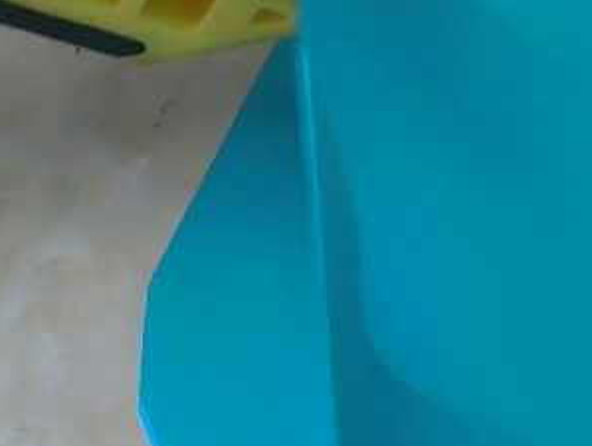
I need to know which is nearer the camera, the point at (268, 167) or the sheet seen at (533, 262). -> The sheet seen at (533, 262) sits closer.
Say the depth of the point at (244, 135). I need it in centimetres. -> The depth is 17.0 centimetres.
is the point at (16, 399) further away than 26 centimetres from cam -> nope
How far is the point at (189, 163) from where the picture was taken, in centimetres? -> 17.2 centimetres from the camera.
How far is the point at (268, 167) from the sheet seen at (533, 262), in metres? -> Roughly 0.059 metres.
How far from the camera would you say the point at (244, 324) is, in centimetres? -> Approximately 13.9 centimetres.
